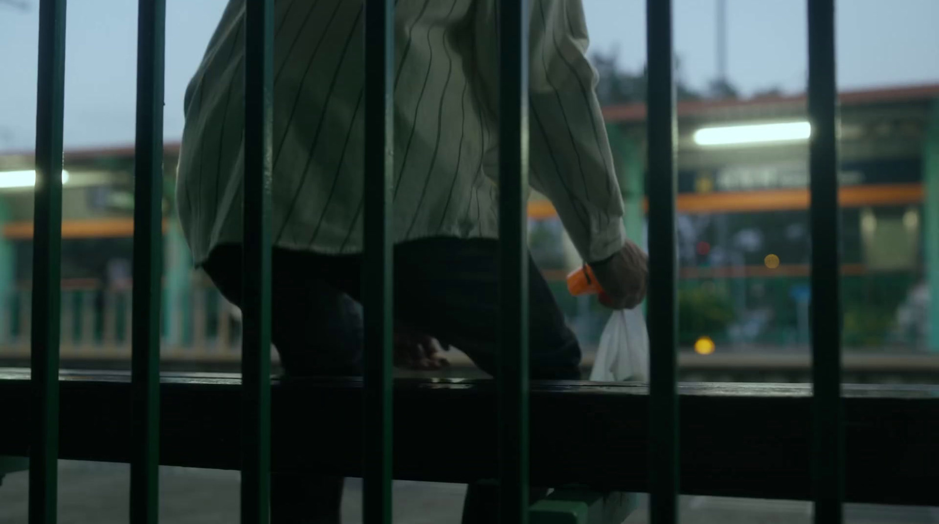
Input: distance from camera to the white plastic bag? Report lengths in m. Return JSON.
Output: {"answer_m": 1.88}
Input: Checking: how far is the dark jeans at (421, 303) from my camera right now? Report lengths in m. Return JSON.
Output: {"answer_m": 1.71}
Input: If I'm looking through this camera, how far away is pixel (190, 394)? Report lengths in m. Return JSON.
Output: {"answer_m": 1.59}
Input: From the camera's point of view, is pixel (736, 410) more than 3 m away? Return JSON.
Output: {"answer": false}
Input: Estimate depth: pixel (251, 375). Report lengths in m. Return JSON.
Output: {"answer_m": 1.45}
